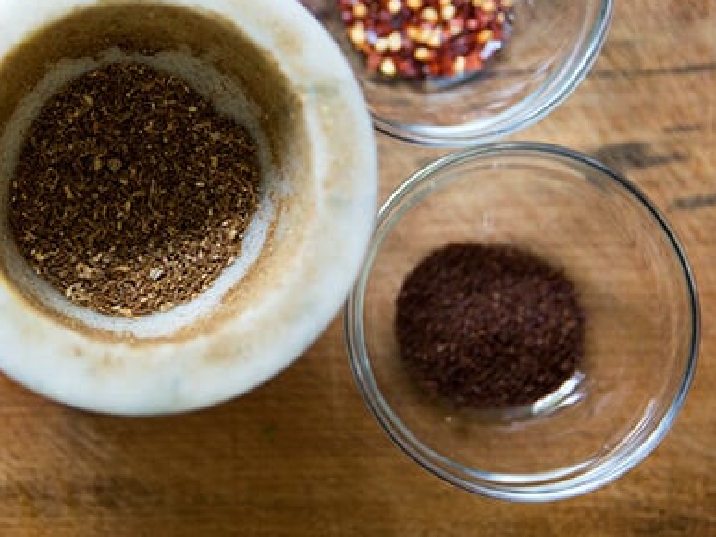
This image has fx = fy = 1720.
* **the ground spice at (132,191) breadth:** 2 inches.
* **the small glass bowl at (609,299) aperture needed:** 4 inches.
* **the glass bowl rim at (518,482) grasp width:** 4 inches.
